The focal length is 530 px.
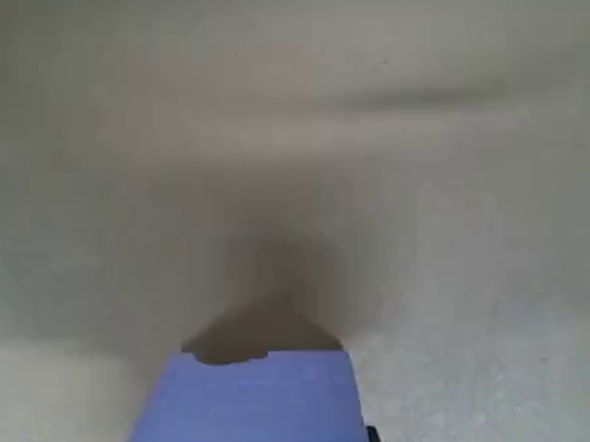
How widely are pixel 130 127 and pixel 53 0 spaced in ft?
0.141

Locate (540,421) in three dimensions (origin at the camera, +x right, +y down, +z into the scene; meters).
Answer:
(0.087, 0.071, 0.180)

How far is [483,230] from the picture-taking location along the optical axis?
0.566 feet

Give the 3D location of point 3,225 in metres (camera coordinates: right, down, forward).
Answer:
(-0.094, 0.001, 0.167)

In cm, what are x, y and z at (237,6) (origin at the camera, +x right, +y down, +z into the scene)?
(-1.7, -6.5, 16.3)

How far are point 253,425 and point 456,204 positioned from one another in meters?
0.096

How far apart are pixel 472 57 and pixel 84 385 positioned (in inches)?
6.54

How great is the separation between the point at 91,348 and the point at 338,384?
8.5 cm

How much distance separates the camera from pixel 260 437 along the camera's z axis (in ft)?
0.387

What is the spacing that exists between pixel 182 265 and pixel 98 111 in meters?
0.055

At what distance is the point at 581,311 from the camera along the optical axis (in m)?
0.176

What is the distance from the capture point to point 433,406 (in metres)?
0.178

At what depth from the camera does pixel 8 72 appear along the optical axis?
0.163 m

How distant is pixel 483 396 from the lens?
179 millimetres

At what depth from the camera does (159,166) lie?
167mm

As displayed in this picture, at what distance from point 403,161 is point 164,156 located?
0.076m

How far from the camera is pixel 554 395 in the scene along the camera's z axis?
0.589 ft

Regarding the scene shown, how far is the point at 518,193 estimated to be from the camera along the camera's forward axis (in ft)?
0.563
